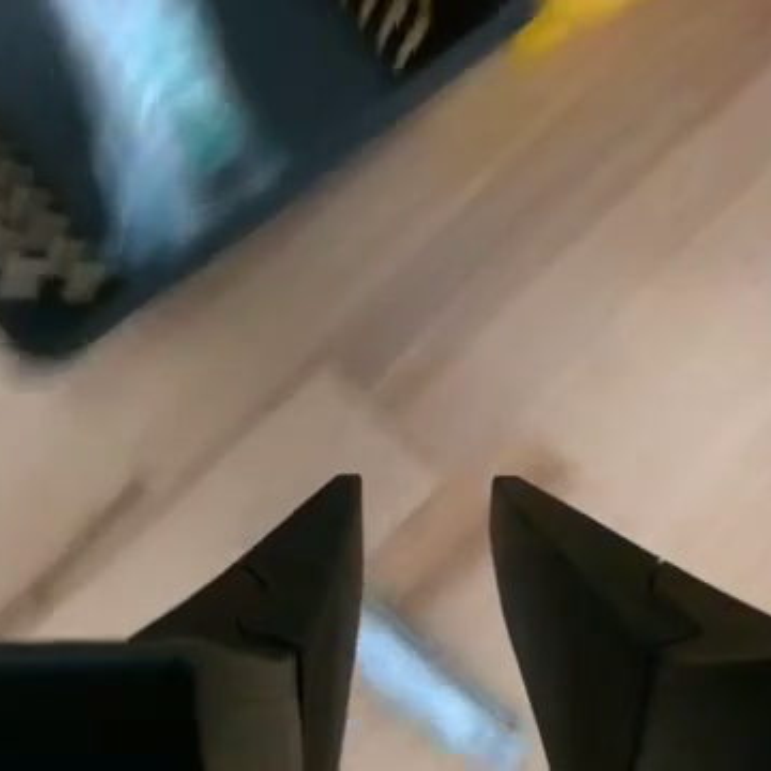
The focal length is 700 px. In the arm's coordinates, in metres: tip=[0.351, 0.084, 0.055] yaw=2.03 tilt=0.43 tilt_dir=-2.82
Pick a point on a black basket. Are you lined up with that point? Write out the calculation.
Black basket: at (1, 195)
Spot straight below the gripper: (394, 488)
Offset right in the image ≈ -0.083 m
Offset up in the image ≈ 0.061 m
Image right, in the arm's axes = (cos(yaw), sin(yaw)) = (cos(2.03), sin(2.03)) = (-0.443, 0.896)
Image up, in the arm's axes = (-sin(yaw), cos(yaw)) = (-0.896, -0.443)
Move = offset right * image right + offset up * image up = -0.083 * (-0.443, 0.896) + 0.061 * (-0.896, -0.443) = (-0.018, -0.101) m
New position = tip + move = (0.351, 0.084) + (-0.018, -0.101) = (0.333, -0.017) m
Distance to move = sqrt((-0.018)^2 + (-0.101)^2) = 0.103 m
Lined up (within 0.02 m)? 0.103 >= 0.02, so no
